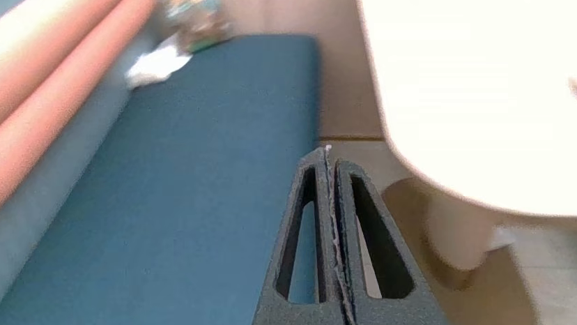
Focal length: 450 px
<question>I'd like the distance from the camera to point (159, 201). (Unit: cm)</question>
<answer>84.8</answer>
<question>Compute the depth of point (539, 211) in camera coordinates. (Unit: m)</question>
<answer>0.446</answer>
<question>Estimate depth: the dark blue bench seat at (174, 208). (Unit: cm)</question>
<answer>83.2</answer>
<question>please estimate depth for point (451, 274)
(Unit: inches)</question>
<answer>47.2</answer>
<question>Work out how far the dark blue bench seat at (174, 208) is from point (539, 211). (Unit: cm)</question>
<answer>60.2</answer>
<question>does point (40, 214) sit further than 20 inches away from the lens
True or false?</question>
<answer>true</answer>
